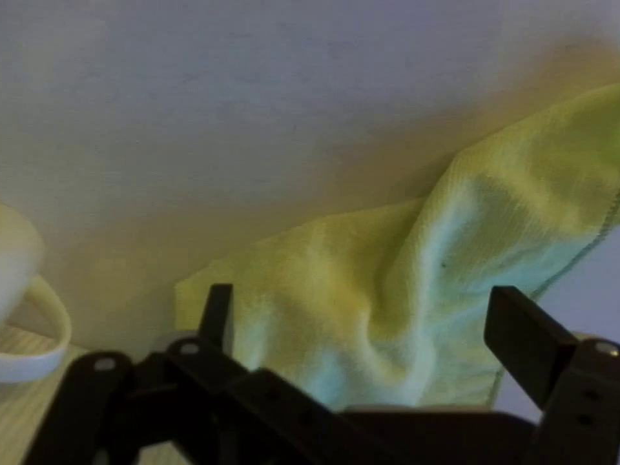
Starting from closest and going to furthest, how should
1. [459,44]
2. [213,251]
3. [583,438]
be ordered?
[583,438] → [459,44] → [213,251]

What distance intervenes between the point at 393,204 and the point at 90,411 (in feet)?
0.70

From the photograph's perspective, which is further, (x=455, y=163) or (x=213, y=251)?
(x=213, y=251)

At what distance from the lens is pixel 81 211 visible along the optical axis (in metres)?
0.28

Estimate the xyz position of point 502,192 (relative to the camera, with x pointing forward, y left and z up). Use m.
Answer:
(0.248, -0.097, 0.020)

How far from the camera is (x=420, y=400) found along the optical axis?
12.56 inches

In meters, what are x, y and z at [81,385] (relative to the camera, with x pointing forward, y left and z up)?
(0.096, 0.048, -0.032)

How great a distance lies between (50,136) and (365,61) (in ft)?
0.58

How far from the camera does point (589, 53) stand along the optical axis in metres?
0.25

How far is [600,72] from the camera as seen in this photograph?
0.25 m

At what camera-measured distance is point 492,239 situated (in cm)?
25.9

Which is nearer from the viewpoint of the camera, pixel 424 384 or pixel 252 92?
pixel 252 92

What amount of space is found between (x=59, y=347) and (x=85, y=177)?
9.7cm

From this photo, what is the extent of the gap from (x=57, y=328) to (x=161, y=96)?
15.3 cm

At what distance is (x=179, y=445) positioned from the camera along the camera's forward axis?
113 mm

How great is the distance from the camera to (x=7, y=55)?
24.0cm

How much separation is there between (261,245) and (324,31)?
117 mm

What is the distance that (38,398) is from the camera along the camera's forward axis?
255 millimetres

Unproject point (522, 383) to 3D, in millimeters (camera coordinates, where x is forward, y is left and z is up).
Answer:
(143, -61, -44)

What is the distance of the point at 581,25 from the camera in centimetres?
24.3

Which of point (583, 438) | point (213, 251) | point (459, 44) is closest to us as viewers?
point (583, 438)

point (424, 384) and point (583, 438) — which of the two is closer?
point (583, 438)

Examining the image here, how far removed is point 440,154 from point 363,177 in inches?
1.69
